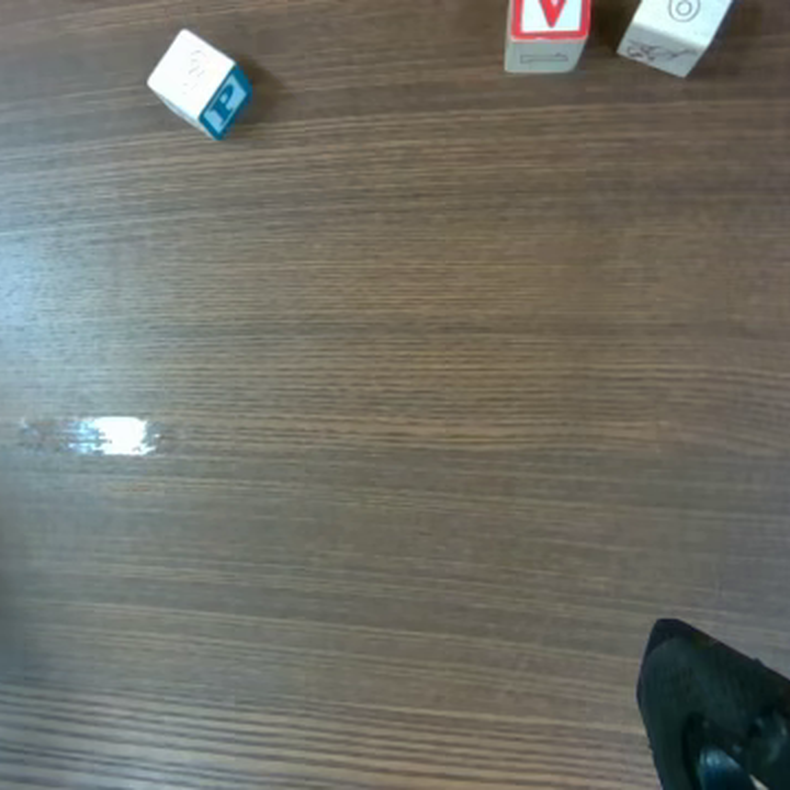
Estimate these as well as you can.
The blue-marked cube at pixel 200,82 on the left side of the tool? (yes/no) yes
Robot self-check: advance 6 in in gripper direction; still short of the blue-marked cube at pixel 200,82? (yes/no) yes
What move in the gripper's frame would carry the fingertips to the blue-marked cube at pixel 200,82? left by 1.8 in / up by 2.6 in / forward by 10.7 in
